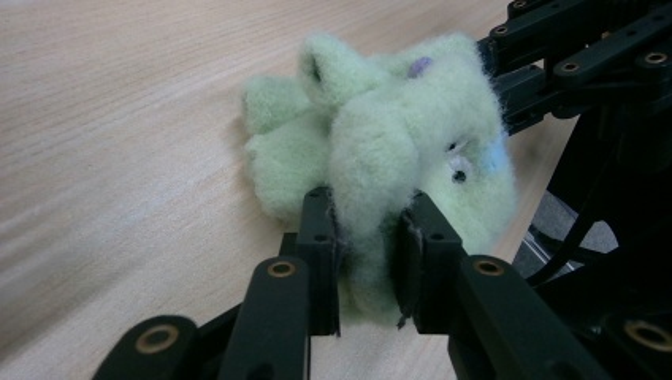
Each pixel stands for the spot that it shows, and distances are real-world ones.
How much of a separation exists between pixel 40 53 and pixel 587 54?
0.604 ft

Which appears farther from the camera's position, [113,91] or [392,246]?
[113,91]

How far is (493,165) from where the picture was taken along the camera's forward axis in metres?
0.10

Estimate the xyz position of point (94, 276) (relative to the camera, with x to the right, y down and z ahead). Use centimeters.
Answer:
(-6.3, 2.2, 8.9)

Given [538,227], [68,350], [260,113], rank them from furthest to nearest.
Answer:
[538,227] → [260,113] → [68,350]

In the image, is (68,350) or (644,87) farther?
(644,87)

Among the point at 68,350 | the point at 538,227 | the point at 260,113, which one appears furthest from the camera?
the point at 538,227

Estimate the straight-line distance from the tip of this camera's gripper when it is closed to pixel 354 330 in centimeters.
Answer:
3.9

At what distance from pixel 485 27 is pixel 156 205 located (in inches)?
10.00

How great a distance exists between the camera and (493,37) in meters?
0.15

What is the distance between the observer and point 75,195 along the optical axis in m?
0.09

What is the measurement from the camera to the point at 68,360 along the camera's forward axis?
80mm

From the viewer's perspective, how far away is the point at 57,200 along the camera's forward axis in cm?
9.2

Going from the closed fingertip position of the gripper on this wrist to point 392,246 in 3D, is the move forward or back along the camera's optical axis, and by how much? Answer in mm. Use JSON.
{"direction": "back", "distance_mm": 27}

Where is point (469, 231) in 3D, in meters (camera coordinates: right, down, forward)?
(0.040, 0.013, 0.103)

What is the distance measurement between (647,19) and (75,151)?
0.20 metres

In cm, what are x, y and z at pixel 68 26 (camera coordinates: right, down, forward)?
(-8.9, -5.5, 11.4)

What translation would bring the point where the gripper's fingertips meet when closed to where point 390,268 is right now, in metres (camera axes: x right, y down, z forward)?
(0.004, 0.012, -0.026)

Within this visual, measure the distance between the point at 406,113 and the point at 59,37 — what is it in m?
0.11

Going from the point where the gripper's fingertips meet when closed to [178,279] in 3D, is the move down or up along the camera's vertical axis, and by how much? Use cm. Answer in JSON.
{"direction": "down", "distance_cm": 1.8}

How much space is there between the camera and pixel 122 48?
0.391 feet

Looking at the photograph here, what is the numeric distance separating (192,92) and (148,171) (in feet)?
0.12

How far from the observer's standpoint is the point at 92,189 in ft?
0.32

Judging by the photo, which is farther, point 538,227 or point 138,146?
point 538,227

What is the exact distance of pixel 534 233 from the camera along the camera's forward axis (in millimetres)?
1116

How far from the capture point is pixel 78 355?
0.266ft
